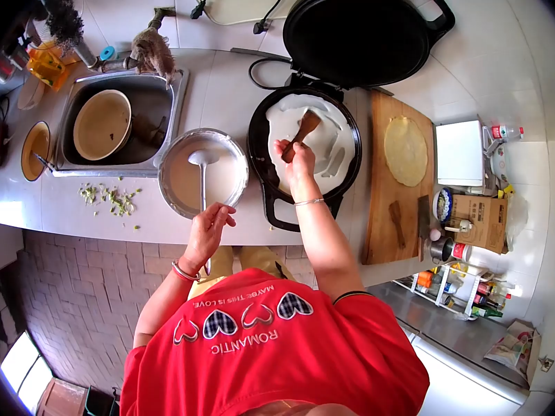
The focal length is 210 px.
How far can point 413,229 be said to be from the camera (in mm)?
783

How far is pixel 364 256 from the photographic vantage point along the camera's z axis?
722 mm

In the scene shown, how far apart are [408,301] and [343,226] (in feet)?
3.755

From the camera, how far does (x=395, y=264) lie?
1.204 meters

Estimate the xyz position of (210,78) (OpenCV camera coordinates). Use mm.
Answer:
(-206, -387, 531)

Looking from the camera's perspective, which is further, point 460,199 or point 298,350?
point 460,199

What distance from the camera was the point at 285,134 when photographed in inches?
21.70

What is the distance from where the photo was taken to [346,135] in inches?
23.96

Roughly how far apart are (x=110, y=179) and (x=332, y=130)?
673mm

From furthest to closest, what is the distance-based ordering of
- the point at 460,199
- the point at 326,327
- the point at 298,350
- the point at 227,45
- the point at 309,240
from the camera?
the point at 460,199 > the point at 227,45 > the point at 309,240 > the point at 326,327 > the point at 298,350

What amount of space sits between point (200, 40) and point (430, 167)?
1.062 meters

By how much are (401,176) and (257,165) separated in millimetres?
559

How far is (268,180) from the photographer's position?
0.542 metres

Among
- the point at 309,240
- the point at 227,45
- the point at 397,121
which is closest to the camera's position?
the point at 309,240

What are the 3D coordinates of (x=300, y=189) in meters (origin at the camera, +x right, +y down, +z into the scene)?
(0.048, -0.039, 0.442)

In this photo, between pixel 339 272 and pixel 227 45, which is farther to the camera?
pixel 227 45

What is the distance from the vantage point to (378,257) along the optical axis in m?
0.741

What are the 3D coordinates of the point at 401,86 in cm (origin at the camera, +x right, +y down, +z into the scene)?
(49.1, -49.1, 64.9)

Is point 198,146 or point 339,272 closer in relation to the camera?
point 339,272

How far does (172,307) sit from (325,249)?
1.024 feet

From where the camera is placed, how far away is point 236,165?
540mm

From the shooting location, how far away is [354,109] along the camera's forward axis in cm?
67.3

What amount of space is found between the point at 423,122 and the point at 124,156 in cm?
123.6
